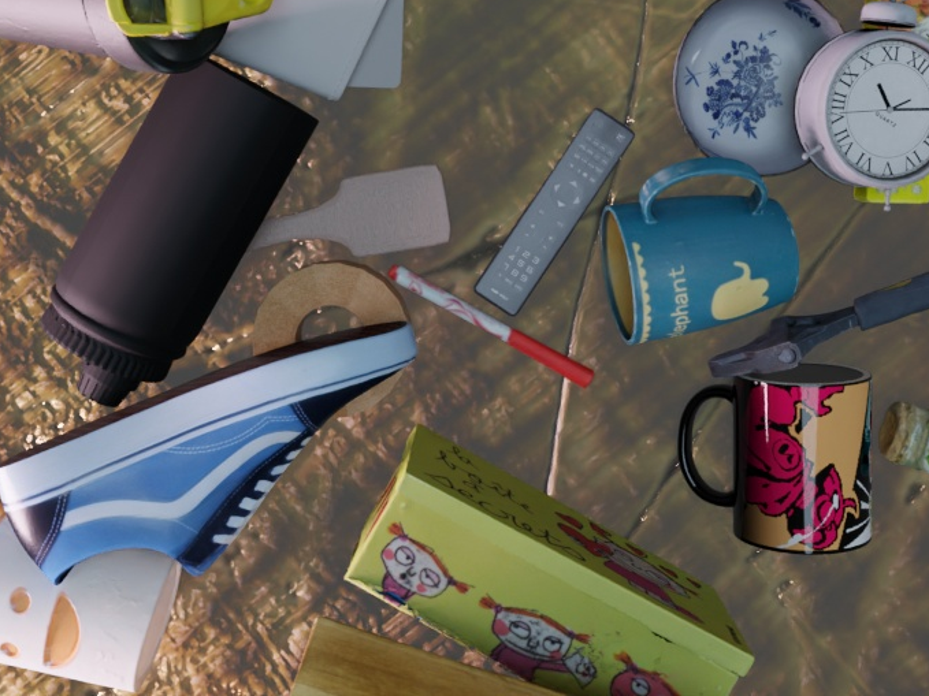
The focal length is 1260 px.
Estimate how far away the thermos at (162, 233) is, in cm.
72.6
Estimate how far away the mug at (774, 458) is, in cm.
76.0
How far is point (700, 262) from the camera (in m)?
0.694
